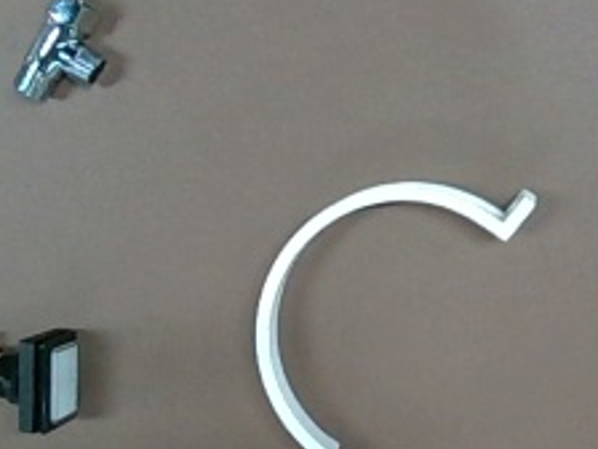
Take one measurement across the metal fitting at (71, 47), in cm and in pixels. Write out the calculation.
Actual size ≈ 5.3 cm
Opposite edges: (49, 95), (90, 8)
Size in the image = √((90 − 49)² + (95 − 8)²) = 96 px
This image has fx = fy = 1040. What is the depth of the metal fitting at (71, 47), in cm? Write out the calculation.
Depth = focal length × actual size / size in the image = 1040 × 5.3 / 96 = 57.4 cm
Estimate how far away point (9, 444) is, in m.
0.574
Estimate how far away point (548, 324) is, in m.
0.563
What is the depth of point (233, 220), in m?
0.563
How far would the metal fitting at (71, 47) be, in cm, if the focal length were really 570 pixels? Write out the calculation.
Depth = focal length × actual size / size in the image = 570 × 5.3 / 96 = 31.5 cm
